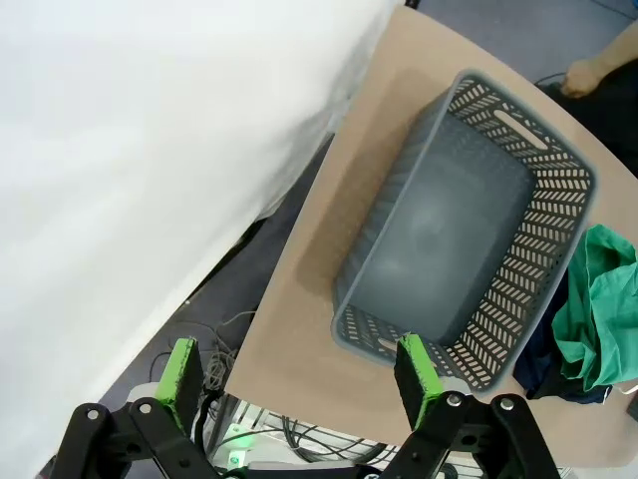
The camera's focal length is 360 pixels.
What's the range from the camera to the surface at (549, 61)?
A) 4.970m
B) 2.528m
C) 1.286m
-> C)
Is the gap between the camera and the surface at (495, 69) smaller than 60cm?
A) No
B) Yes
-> B)
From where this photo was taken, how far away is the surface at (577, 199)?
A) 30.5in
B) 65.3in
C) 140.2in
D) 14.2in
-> D)
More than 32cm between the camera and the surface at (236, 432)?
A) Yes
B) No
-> A)
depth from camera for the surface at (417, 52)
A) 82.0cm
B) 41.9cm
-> B)
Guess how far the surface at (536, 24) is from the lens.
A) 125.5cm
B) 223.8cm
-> A)
